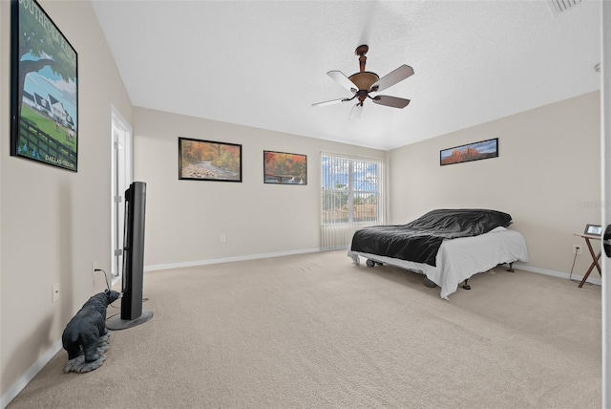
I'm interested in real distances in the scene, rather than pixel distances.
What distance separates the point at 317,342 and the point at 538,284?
119 inches

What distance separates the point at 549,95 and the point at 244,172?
4519 mm

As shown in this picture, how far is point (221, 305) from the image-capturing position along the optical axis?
2.39 metres

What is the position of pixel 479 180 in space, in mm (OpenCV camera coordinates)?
(2987, -417, 4180)

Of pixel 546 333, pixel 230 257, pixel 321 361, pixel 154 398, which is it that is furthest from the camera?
pixel 230 257

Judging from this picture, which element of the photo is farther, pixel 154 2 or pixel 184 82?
pixel 184 82

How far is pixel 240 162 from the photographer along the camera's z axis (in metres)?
4.30

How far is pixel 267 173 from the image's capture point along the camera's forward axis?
15.0ft

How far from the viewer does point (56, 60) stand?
160 cm

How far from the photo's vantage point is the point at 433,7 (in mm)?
2066

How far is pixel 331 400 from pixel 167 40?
3.30 meters

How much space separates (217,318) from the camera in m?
2.12

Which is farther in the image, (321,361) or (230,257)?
(230,257)

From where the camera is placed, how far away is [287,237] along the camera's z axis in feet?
15.7

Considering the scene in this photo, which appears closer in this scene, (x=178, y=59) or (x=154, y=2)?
(x=154, y=2)

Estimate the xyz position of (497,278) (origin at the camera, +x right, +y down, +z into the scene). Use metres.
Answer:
(2.52, 0.97, 3.20)

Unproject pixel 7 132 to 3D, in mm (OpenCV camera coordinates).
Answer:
(-1488, -359, 1216)

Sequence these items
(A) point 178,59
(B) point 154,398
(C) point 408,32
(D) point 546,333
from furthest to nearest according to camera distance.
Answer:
(A) point 178,59 > (C) point 408,32 > (D) point 546,333 > (B) point 154,398

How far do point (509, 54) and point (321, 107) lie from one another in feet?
7.60

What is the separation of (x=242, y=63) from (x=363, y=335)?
3037 mm

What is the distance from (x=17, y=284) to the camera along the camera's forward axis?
4.23 feet

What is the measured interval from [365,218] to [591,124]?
3.74m

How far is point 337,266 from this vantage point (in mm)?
3865
